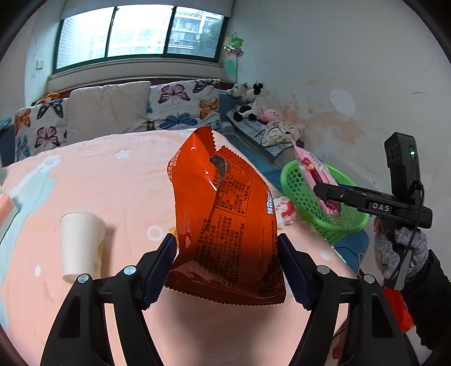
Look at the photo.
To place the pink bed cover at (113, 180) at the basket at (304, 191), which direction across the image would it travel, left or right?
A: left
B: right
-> B
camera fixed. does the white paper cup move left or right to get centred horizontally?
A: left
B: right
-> B
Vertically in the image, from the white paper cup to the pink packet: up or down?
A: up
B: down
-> A
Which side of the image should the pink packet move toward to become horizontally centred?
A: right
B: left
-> B
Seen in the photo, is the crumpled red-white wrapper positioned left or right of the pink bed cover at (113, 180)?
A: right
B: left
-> A
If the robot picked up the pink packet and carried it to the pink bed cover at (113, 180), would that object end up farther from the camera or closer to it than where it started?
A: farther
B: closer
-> A
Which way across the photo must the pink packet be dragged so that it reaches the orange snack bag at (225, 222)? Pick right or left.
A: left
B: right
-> A
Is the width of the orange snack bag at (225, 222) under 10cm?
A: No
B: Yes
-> B
